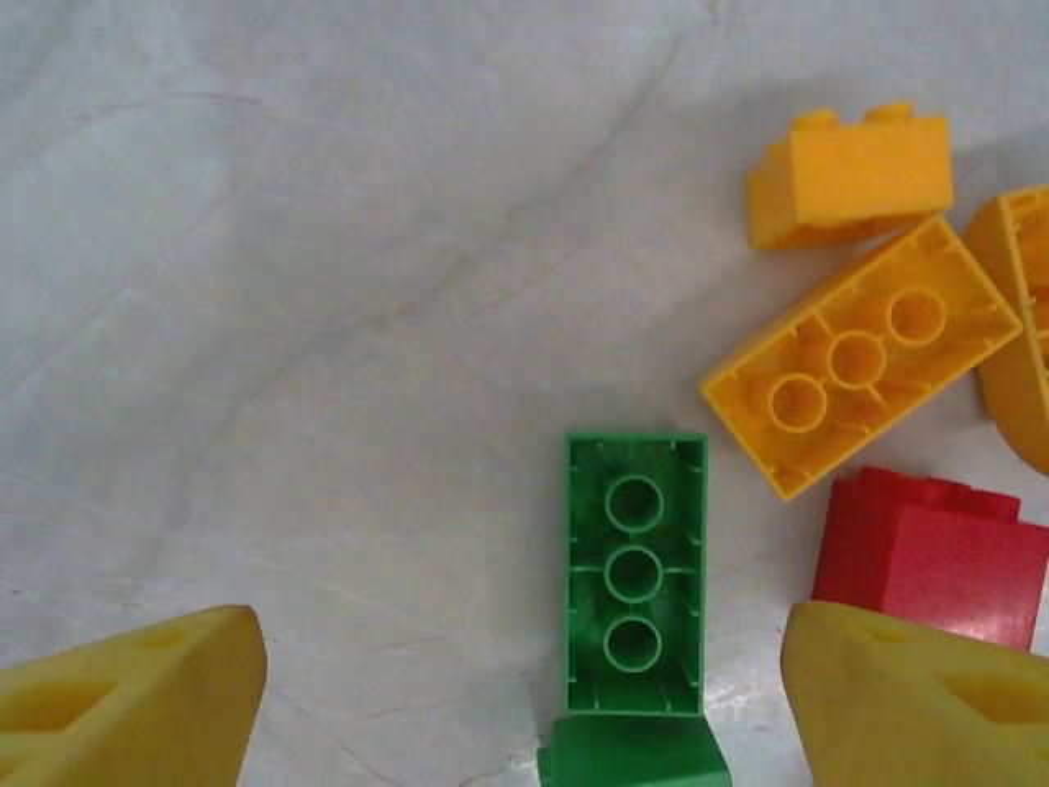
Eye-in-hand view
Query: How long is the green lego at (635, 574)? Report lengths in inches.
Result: I'd say 2.4 in.
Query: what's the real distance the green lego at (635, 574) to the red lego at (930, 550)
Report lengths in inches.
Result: About 2.4 in, straight-line.
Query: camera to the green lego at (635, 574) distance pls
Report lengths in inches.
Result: That's 5.8 in.
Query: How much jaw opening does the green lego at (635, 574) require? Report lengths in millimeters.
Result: Something like 31 mm.
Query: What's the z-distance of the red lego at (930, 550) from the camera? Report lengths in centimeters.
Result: The depth is 13.1 cm.
